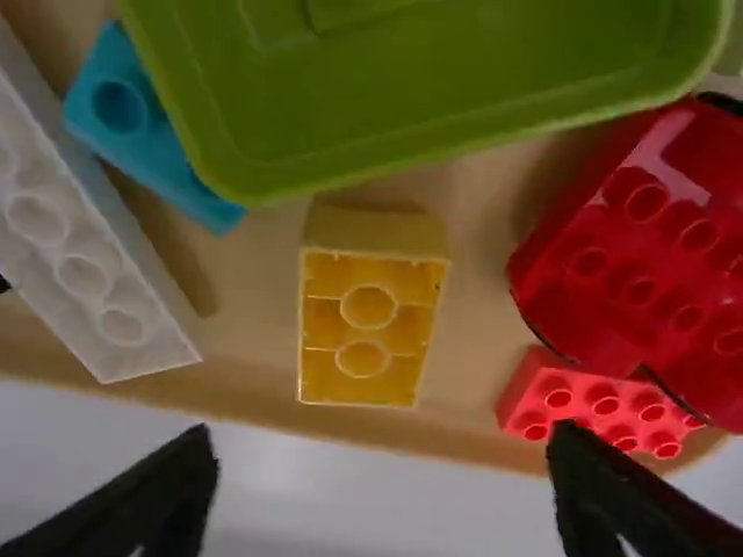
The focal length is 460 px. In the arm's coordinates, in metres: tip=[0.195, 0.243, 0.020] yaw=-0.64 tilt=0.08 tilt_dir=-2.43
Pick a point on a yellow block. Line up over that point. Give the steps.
Yellow block: at (365, 330)
Spot straight below the gripper: (384, 374)
Offset right in the image: about -0.005 m
Offset up in the image: about 0.013 m
Image right, in the arm's axes = (cos(yaw), sin(yaw)) = (cos(-0.64), sin(-0.64)) = (0.802, -0.597)
Image up, in the arm's axes = (-sin(yaw), cos(yaw)) = (0.597, 0.802)
Move = offset right * image right + offset up * image up = -0.005 * (0.802, -0.597) + 0.013 * (0.597, 0.802) = (0.004, 0.013) m
Goal = tip + move = (0.195, 0.243) + (0.004, 0.013) = (0.199, 0.256) m
Distance to move = sqrt(0.004^2 + 0.013^2) = 0.014 m
Lined up before moving (within 0.02 m)? 0.014 < 0.02, so yes
